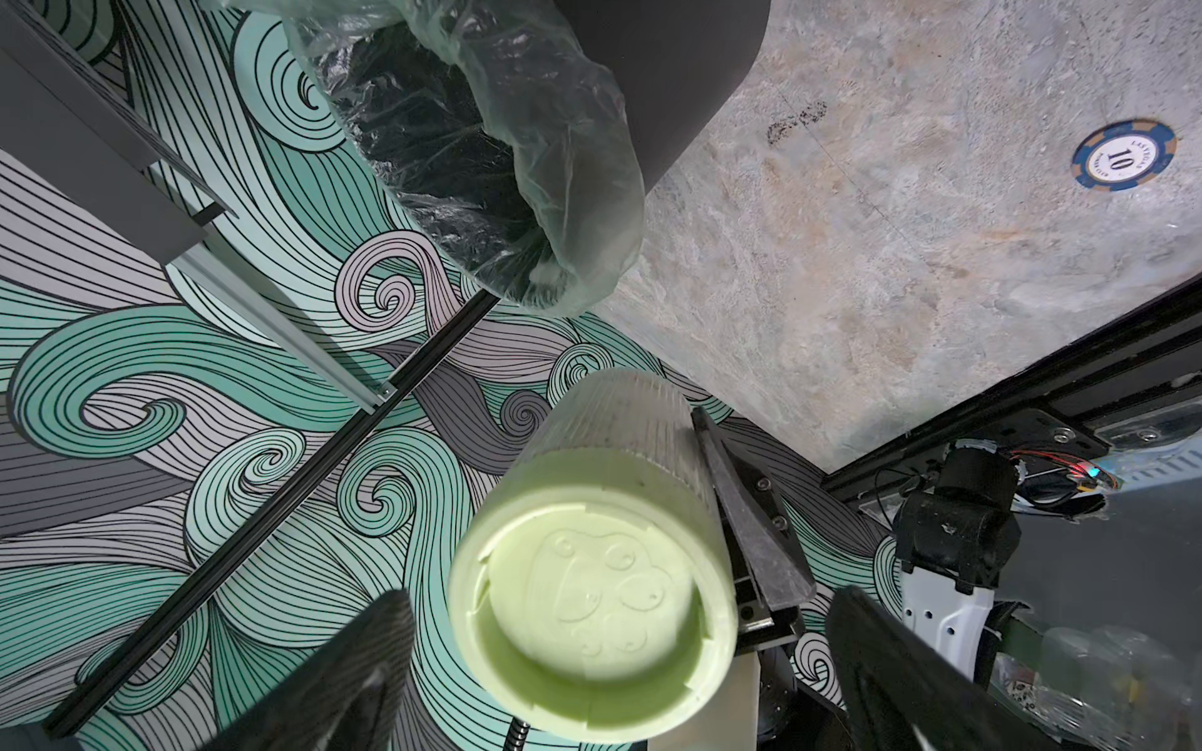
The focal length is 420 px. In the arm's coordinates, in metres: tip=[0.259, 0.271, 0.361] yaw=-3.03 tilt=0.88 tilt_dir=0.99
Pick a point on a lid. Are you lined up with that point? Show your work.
Lid: at (593, 610)
Going straight down, the gripper lands at: (669, 526)
Gap right in the image ~ -0.004 m
Gap up in the image ~ -0.029 m
Image right, in the arm's axes = (cos(yaw), sin(yaw)) = (cos(-3.03), sin(-3.03)) = (-0.994, -0.111)
Image up, in the arm's axes = (-sin(yaw), cos(yaw)) = (0.111, -0.994)
Move = gap right * image right + gap up * image up = -0.004 * (-0.994, -0.111) + (-0.029) * (0.111, -0.994) = (0.001, 0.029) m
Target = tip + move = (0.259, 0.271) + (0.001, 0.029) = (0.260, 0.300) m
Distance to move = sqrt(0.001**2 + 0.029**2) = 0.029 m
Lined up (within 0.02 m)? 0.029 >= 0.02, so no
